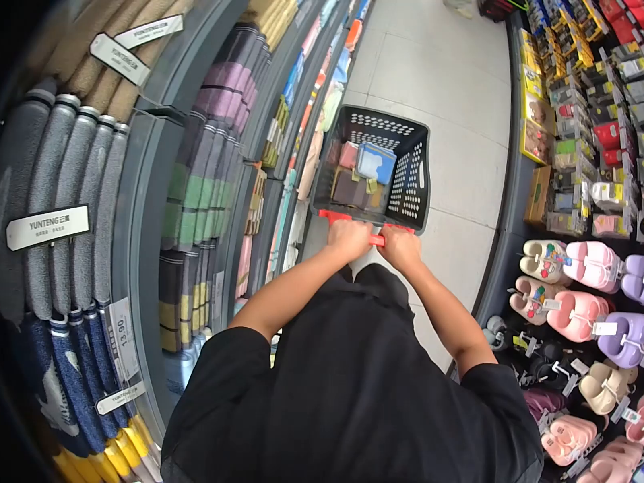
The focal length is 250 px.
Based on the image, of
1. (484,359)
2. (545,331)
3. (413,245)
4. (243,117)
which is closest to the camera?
(484,359)

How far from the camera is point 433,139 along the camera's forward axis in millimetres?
1452

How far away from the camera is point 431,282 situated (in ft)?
1.514

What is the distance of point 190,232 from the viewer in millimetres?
322

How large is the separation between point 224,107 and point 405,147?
103.4 cm

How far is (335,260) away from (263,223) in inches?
12.56

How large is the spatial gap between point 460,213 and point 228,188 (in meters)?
1.520

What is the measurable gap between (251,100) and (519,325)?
1.766m

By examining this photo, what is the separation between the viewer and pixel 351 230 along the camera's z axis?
0.533 metres

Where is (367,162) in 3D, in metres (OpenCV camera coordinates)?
(0.227, -0.409, 1.219)

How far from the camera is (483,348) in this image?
350mm

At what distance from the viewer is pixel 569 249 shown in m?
0.720

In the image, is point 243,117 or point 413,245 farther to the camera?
point 413,245

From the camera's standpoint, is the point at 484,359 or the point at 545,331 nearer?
the point at 484,359

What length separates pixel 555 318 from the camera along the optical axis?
0.764m

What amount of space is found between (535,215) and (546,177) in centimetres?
30.0

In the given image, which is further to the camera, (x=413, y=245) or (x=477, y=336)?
(x=413, y=245)

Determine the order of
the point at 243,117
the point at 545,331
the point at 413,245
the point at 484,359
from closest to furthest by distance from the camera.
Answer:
the point at 484,359
the point at 243,117
the point at 413,245
the point at 545,331

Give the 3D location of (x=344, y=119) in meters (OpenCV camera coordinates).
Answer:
(0.086, -0.539, 1.001)

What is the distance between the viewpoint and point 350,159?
1.296 meters

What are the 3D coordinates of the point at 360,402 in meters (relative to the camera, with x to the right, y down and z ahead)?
(0.034, 0.163, 0.210)

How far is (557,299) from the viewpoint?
0.778 meters

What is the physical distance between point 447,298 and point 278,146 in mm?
612
